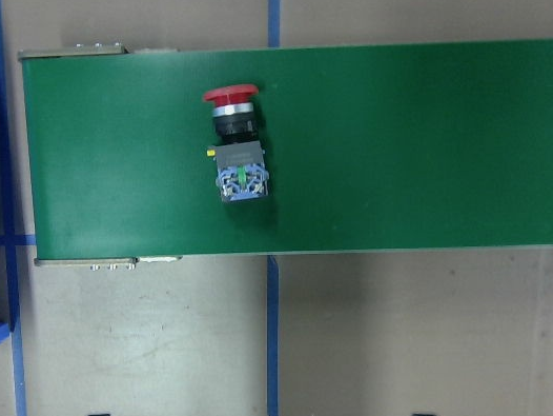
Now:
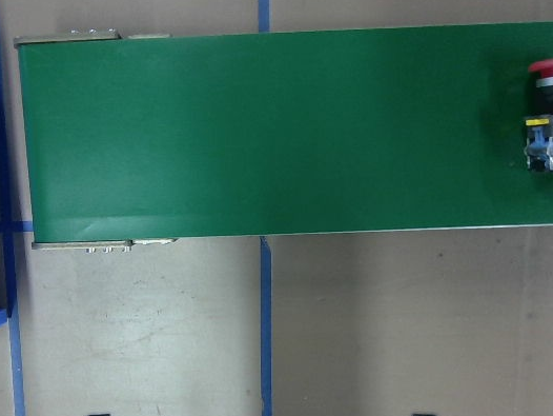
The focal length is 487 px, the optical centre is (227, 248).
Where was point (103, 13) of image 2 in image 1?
[109, 23]
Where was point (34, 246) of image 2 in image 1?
[36, 263]
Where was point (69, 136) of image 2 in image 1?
[73, 151]
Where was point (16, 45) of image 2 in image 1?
[20, 59]
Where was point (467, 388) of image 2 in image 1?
[477, 407]
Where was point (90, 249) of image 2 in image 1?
[94, 266]
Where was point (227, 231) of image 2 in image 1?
[234, 249]
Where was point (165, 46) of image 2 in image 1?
[172, 61]
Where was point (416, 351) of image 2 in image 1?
[426, 369]
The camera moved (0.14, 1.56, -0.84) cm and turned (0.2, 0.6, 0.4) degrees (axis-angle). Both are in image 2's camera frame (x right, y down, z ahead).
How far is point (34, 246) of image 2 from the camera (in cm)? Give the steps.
In image 1: (36, 263)
Lens distortion: small
Without the rotation = (36, 263) rotated by (-0.2, -0.6, -0.4) degrees = (30, 266)
Parallax in y = 266 - 246 = 20 px
Pixels from centre = 266 - 248 = 18 px
Depth = (focal length · move down - pixels from centre · move ahead) / parallax = (487 · 1.56 - 18 · (-0.84)) / 20 = (759.72 - (-15.12)) / 20 = 774.84 / 20 = 38.7 cm
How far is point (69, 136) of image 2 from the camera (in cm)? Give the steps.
In image 1: (73, 151)
Lens distortion: small
Without the rotation = (73, 151) rotated by (-0.2, -0.6, -0.4) degrees = (67, 154)
Parallax in y = 154 - 136 = 18 px
Pixels from centre = 154 - 248 = -94 px
Depth = (focal length · move down - pixels from centre · move ahead) / parallax = (487 · 1.56 - (-94) · (-0.84)) / 18 = (759.72 - 78.96) / 18 = 680.76 / 18 = 37.8 cm
